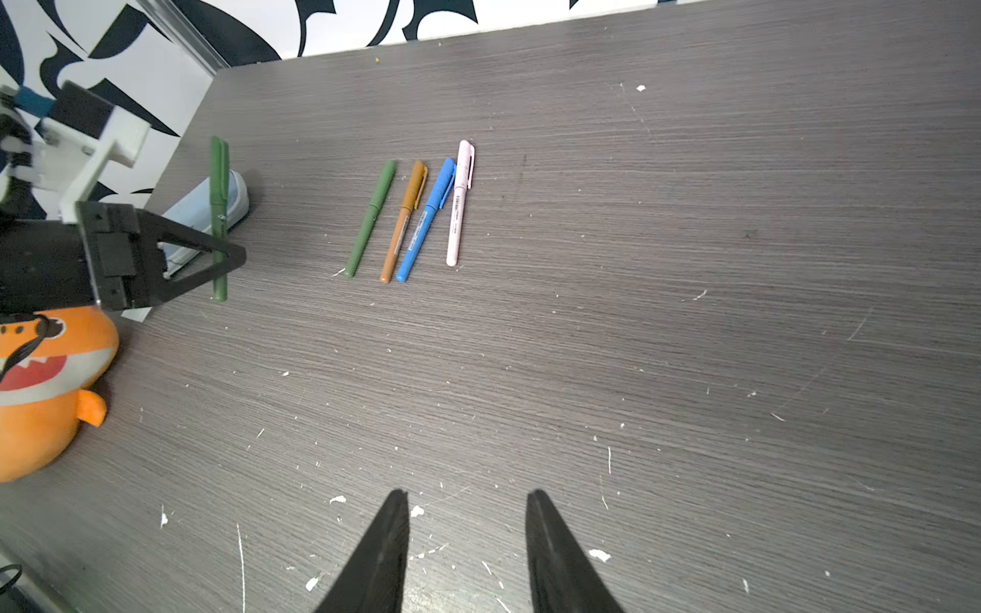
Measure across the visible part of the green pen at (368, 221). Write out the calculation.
Real span ≈ 14.3 cm
Opposite edges: (347, 277), (393, 159)
Span in pixels = √((393 - 347)² + (277 - 159)²) = 127 px
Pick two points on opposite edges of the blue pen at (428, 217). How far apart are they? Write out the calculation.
Real span ≈ 13.8 cm
Opposite edges: (399, 281), (454, 161)
Span in pixels = √((454 - 399)² + (281 - 161)²) = 132 px
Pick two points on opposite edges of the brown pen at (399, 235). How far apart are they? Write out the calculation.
Real span ≈ 13.6 cm
Opposite edges: (384, 282), (423, 163)
Span in pixels = √((423 - 384)² + (282 - 163)²) = 125 px
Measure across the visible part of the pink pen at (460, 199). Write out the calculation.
Real span ≈ 13.8 cm
Opposite edges: (453, 265), (467, 141)
Span in pixels = √((467 - 453)² + (265 - 141)²) = 125 px
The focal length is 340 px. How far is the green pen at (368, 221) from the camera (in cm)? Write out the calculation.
Distance = focal length × real span / span in pixels = 340 × 14.3 / 127 = 38.3 cm
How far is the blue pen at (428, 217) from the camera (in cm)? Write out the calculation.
Distance = focal length × real span / span in pixels = 340 × 13.8 / 132 = 35.5 cm
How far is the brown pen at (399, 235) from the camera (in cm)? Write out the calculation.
Distance = focal length × real span / span in pixels = 340 × 13.6 / 125 = 37.0 cm
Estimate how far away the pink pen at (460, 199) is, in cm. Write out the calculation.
Distance = focal length × real span / span in pixels = 340 × 13.8 / 125 = 37.5 cm
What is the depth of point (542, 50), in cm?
40.8
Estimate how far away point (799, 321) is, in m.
0.238
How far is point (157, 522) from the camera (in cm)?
35.5
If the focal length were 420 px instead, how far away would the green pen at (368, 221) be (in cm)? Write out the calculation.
Distance = focal length × real span / span in pixels = 420 × 14.3 / 127 = 47.3 cm
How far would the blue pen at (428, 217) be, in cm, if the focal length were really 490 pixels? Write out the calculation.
Distance = focal length × real span / span in pixels = 490 × 13.8 / 132 = 51.2 cm
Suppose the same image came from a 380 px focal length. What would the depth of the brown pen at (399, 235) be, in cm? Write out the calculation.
Distance = focal length × real span / span in pixels = 380 × 13.6 / 125 = 41.3 cm
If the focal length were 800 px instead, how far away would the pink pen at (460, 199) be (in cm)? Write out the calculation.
Distance = focal length × real span / span in pixels = 800 × 13.8 / 125 = 88.3 cm
